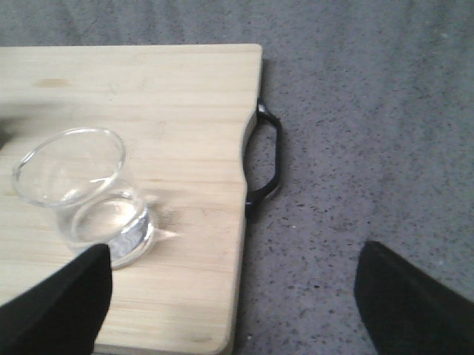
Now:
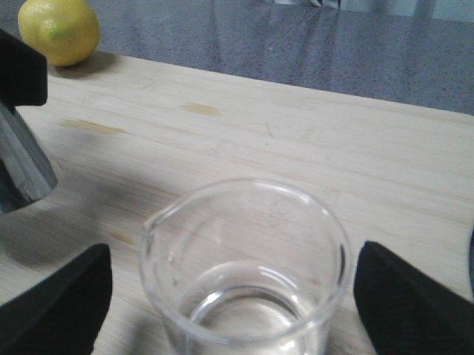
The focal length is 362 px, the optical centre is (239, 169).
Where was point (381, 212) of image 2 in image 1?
[192, 128]
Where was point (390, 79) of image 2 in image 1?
[210, 22]
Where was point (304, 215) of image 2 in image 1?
[142, 144]
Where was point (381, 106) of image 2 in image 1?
[195, 50]
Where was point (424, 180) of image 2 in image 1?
[220, 100]
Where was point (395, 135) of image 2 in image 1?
[204, 71]
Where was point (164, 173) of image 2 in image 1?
[32, 142]
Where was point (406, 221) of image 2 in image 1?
[207, 130]
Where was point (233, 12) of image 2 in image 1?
out of view
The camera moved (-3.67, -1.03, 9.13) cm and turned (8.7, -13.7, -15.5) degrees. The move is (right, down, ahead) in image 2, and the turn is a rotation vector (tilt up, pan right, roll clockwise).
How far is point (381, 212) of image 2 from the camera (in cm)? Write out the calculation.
Match in image 1: (192, 128)
Lens distortion: small
Without the rotation = (192, 128) rotated by (-8.7, 13.7, 15.5) degrees = (283, 183)
Shift in x = 283 − 381 = -98 px
Pixels from centre = 283 − 239 = 44 px
Depth = (focal length × move right − pixels from centre × move ahead) / shift = (362 × (-3.67) − 44 × 9.13) / (-98) = (-1328.54 − 401.72) / (-98) = -1730.26 / (-98) = 17.7 cm
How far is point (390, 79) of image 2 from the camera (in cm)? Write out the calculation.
Match in image 1: (210, 22)
Lens distortion: small
Without the rotation = (210, 22) rotated by (-8.7, 13.7, 15.5) degrees = (328, 89)
Shift in x = 328 − 390 = -62 px
Pixels from centre = 328 − 239 = 89 px
Depth = (focal length × move right − pixels from centre × move ahead) / shift = (362 × (-3.67) − 89 × 9.13) / (-62) = (-1328.54 − 812.57) / (-62) = -2141.11 / (-62) = 34.5 cm
